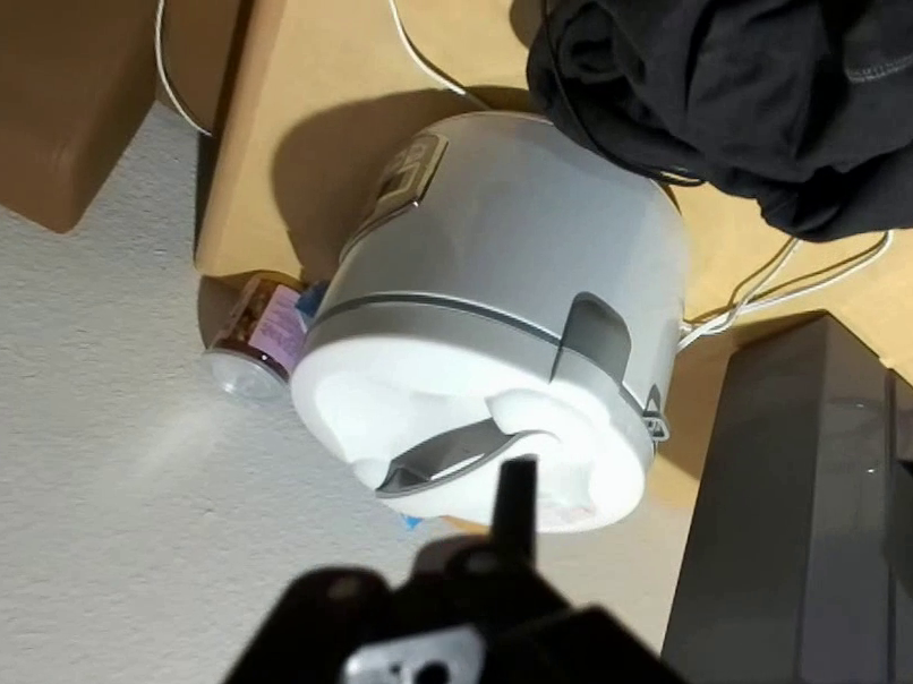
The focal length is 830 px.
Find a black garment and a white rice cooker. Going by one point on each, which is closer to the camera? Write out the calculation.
Black garment: pixel (846, 109), depth ≈ 37.5 cm
White rice cooker: pixel (493, 335), depth ≈ 49.3 cm
Depths: 37.5 < 49.3
Closer to the camera: black garment
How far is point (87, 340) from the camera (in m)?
0.834
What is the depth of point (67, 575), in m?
0.761
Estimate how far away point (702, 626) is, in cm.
64.6
